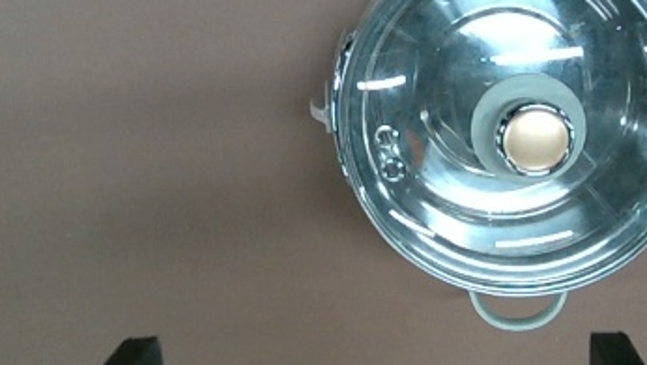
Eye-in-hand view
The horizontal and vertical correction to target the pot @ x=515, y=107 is 65 mm right and 16 mm up.
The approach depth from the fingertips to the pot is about 256 mm.
